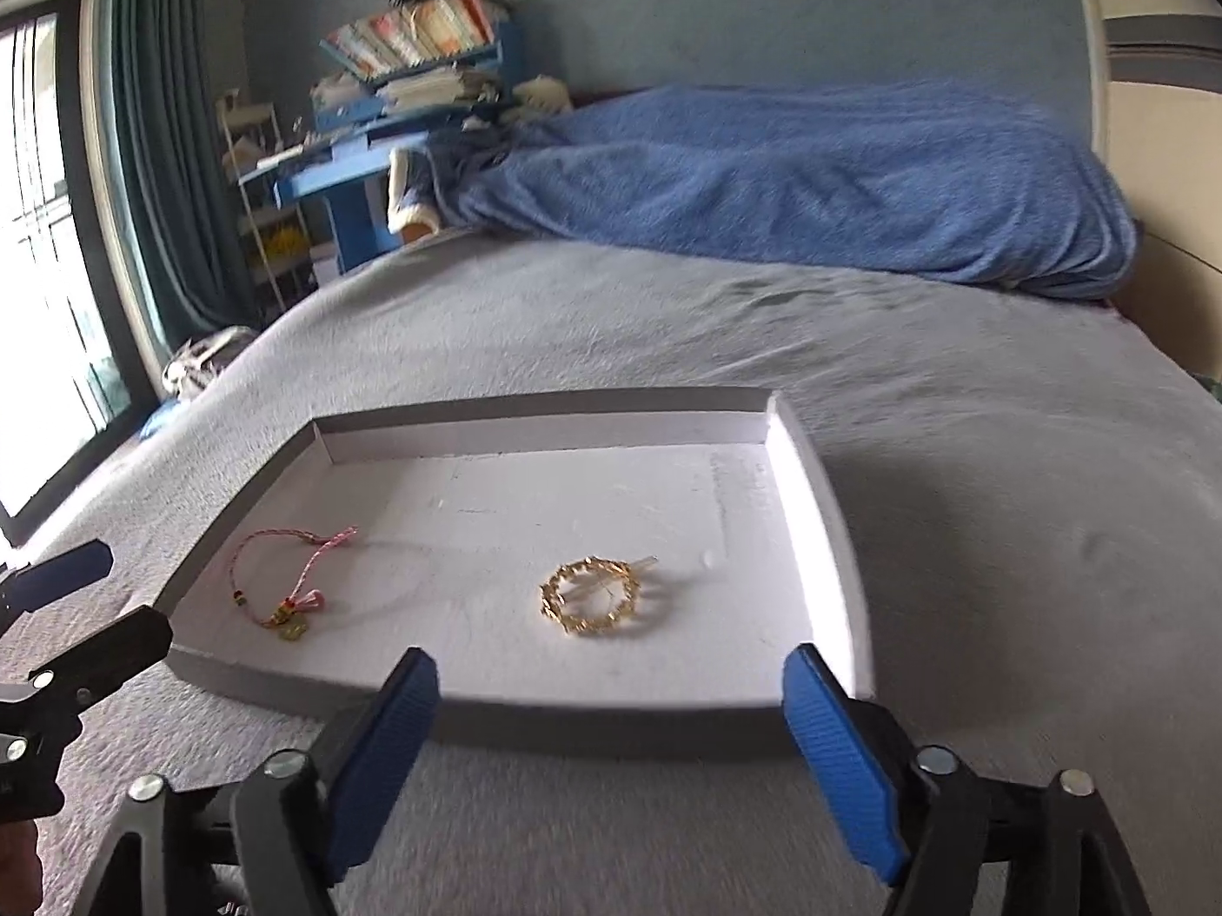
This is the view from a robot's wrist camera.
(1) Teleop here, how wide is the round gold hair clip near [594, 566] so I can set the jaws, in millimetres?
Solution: 41 mm
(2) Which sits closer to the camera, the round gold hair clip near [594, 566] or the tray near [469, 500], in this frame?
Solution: the round gold hair clip
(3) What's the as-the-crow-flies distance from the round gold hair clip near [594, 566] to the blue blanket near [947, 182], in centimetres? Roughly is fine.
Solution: 86 cm
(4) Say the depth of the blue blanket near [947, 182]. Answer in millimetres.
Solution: 592 mm
